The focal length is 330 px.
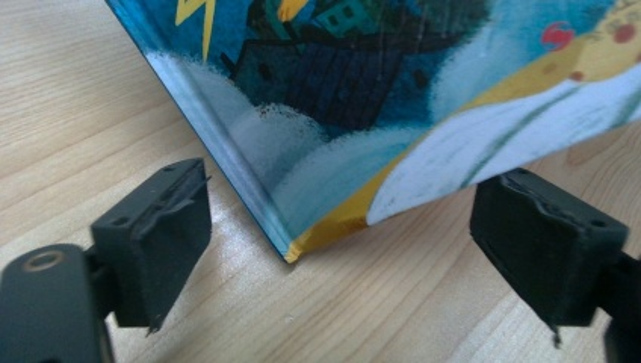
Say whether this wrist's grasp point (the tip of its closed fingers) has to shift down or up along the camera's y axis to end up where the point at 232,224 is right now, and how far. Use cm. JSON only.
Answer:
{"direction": "down", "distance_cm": 2.0}

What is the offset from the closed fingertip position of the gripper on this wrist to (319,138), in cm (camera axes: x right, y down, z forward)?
(-0.5, -0.8, -0.8)

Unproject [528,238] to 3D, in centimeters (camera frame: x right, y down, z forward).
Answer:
(4.7, 1.3, 7.4)

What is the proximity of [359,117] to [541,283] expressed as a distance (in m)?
0.060

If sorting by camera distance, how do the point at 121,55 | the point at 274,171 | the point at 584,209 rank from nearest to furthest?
the point at 584,209, the point at 274,171, the point at 121,55

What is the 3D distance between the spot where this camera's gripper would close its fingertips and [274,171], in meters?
0.020

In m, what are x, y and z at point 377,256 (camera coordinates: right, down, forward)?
(0.021, 0.028, 0.123)

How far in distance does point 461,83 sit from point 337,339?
0.086 metres

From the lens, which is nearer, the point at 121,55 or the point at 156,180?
the point at 156,180

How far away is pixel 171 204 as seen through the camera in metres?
0.076

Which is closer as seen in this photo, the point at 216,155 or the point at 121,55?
the point at 216,155

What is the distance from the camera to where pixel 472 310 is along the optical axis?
0.120 metres

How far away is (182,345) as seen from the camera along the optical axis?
0.099 m

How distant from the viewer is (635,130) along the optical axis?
17.5 centimetres

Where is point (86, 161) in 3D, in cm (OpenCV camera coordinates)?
(-8.4, -0.7, 11.7)

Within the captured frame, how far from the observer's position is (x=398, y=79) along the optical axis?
86mm

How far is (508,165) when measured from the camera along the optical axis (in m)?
0.077

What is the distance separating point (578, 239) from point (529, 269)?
0.015 m

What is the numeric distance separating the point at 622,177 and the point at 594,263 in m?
0.136

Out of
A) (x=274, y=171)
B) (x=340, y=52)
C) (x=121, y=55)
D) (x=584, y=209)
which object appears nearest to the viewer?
(x=584, y=209)

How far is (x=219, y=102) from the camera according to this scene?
0.349 ft

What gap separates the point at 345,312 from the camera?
11.2 centimetres

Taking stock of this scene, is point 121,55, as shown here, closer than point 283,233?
No

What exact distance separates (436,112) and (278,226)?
0.061 meters

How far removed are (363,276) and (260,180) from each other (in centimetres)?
5.0

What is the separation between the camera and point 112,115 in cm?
12.6

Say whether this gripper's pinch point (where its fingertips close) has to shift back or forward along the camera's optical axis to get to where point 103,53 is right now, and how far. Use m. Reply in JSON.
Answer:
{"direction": "forward", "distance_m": 0.029}
